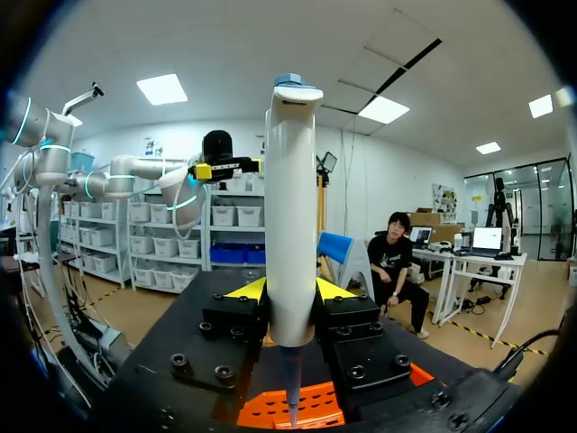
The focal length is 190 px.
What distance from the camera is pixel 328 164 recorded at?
7.134 ft

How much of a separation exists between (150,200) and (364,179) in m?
3.539

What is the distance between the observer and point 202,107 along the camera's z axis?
229.2 cm

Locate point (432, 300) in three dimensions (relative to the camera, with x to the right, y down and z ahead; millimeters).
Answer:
(1843, 1191, 1787)

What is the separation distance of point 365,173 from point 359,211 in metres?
0.688

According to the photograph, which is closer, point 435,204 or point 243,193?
point 243,193

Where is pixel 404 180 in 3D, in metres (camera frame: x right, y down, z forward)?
(2.259, -0.595, 3.334)

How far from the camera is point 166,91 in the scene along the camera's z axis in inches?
65.75

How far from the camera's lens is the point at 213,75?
1.645 metres

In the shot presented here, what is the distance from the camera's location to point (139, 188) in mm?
1886

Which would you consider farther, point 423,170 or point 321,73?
point 423,170

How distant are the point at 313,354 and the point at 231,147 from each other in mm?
505

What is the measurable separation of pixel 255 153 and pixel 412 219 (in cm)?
293.0

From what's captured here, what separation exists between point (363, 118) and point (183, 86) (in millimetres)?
2656

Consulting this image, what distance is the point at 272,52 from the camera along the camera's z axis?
1.385 m

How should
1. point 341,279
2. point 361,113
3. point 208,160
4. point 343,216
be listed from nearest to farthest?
1. point 208,160
2. point 341,279
3. point 361,113
4. point 343,216

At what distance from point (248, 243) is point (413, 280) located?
264.4cm

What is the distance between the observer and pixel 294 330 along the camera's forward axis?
0.274 ft

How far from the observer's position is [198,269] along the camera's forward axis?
220.6cm

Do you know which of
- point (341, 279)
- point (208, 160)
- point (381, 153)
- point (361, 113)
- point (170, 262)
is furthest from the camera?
point (381, 153)

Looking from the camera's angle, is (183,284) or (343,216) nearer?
(183,284)

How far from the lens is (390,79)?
158.3 centimetres

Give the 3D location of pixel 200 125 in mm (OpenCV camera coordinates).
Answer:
(-1465, -1351, 2577)
